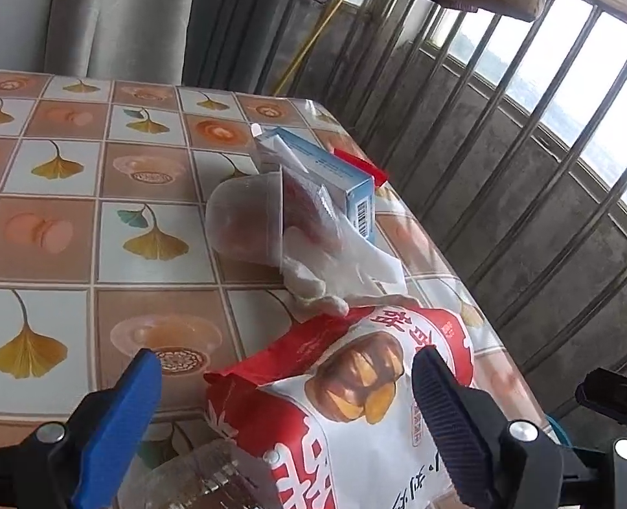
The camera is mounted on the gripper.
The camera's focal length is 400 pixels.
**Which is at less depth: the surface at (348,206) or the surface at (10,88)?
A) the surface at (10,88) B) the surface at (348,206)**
B)

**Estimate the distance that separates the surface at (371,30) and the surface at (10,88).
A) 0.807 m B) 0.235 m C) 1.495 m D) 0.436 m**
C)

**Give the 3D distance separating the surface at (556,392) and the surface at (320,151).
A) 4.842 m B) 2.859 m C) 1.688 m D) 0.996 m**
D)

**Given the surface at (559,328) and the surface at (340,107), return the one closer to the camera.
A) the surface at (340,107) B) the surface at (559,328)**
B)

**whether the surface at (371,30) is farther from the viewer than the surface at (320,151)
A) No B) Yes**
B)

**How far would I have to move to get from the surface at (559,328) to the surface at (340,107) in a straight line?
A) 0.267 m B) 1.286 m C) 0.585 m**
B)

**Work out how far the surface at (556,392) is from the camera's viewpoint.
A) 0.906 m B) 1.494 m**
A)

